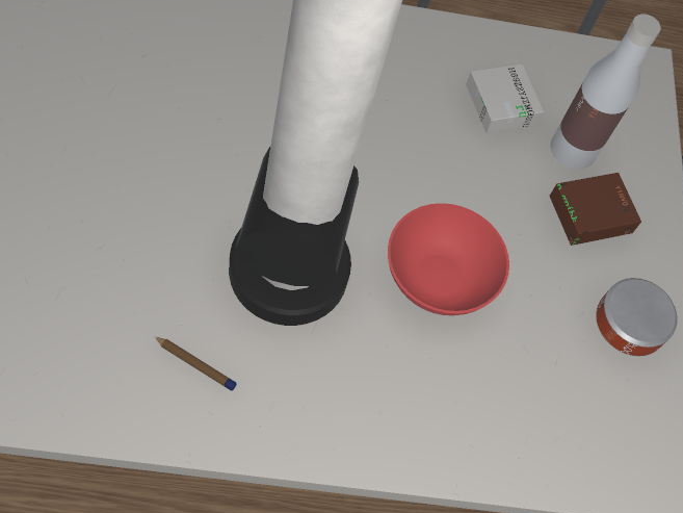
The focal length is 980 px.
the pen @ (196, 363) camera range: 101.3 cm
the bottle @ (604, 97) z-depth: 108.6 cm
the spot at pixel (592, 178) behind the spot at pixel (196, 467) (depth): 19.3 cm
